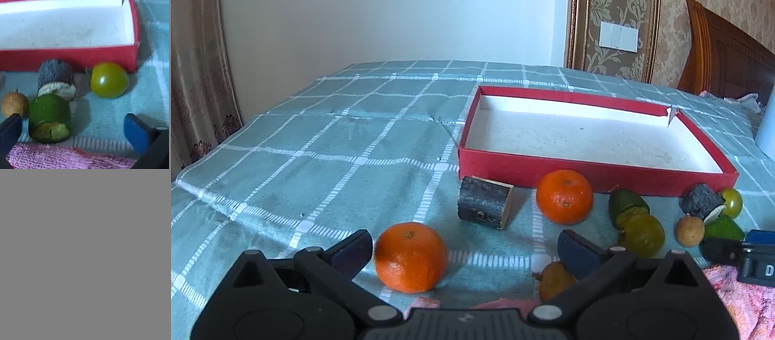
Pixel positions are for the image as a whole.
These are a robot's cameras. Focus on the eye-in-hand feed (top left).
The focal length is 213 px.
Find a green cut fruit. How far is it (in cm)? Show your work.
Position in the image: (49, 119)
Edge pixels: (29, 118), (70, 119)
Apparent size = √((70 - 29)² + (119 - 118)²) = 41 px
Actual size ≈ 3.1 cm
Depth = focal length × actual size / apparent size = 213 × 3.1 / 41 = 16.1 cm
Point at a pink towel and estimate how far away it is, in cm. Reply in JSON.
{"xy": [75, 158], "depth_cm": 12.8}
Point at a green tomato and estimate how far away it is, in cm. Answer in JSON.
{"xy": [108, 80], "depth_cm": 17.8}
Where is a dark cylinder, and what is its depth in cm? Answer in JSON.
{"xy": [56, 79], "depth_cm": 17.4}
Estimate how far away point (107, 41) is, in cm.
26.8
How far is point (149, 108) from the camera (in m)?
0.177
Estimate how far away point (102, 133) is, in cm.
16.2
